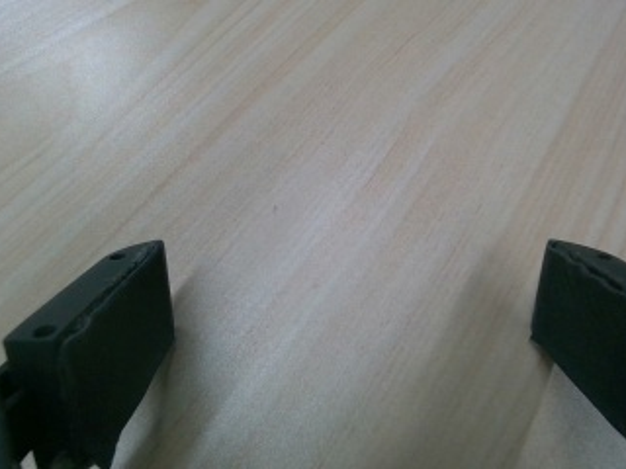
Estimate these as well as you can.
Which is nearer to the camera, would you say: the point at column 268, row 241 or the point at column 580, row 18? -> point at column 268, row 241
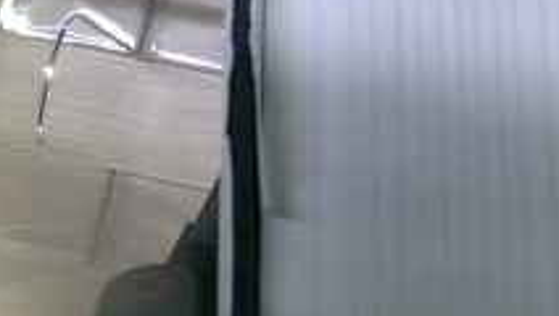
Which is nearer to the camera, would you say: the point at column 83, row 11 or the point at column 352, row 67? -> point at column 352, row 67
